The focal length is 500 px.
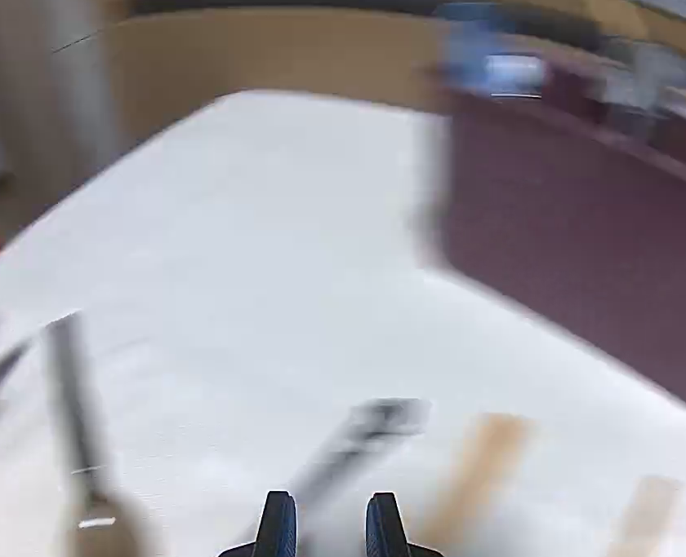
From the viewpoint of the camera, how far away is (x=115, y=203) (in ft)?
1.132

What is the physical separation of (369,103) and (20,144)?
0.458 metres

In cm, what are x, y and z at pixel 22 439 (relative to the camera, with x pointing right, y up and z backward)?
(-15.4, -7.0, -19.6)

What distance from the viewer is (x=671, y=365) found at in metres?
0.193

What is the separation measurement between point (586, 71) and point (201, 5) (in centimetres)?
40.2

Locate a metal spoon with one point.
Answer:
(358, 434)

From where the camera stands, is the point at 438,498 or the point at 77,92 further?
the point at 77,92

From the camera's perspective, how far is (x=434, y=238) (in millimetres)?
263

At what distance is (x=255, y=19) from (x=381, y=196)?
10.20 inches

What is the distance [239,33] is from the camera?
0.459 m

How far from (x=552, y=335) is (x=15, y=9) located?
0.624m

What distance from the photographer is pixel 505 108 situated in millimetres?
189

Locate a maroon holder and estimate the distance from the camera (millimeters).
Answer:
(619, 250), 186 millimeters

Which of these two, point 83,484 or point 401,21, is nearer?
point 83,484

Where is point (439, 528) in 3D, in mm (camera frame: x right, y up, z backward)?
(36, -89, -163)

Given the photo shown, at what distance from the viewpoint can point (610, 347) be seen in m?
0.215

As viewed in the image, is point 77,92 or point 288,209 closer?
point 288,209

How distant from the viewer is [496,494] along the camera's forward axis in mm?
171

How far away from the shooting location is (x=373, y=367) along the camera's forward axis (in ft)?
0.723

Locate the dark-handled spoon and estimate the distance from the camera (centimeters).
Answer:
(92, 494), 17.5 centimeters

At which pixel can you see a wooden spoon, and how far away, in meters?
(483, 461), 0.182 meters
